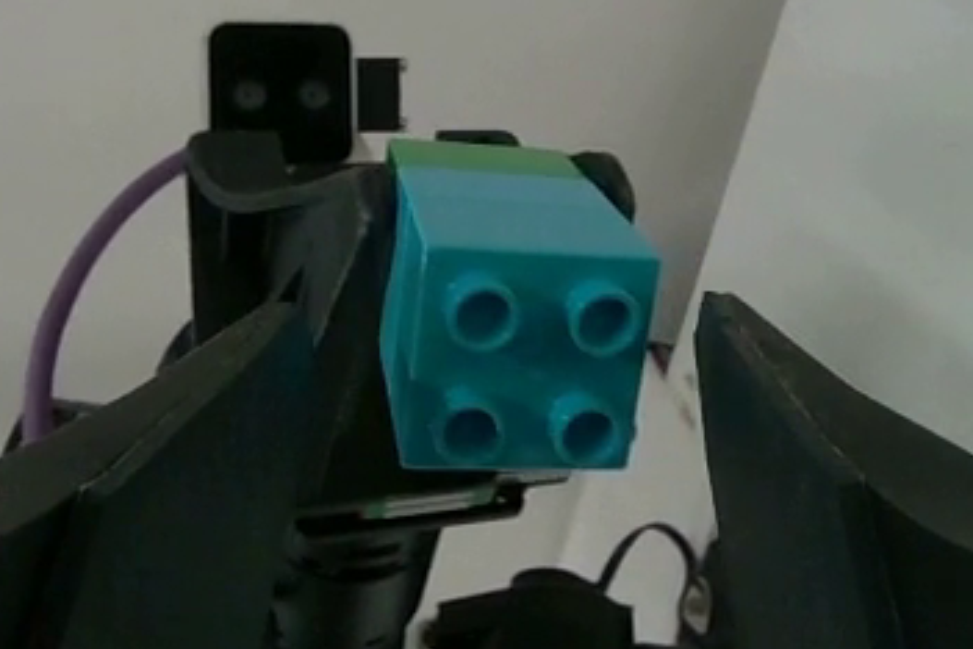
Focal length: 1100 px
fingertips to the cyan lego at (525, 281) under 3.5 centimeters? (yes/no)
Yes
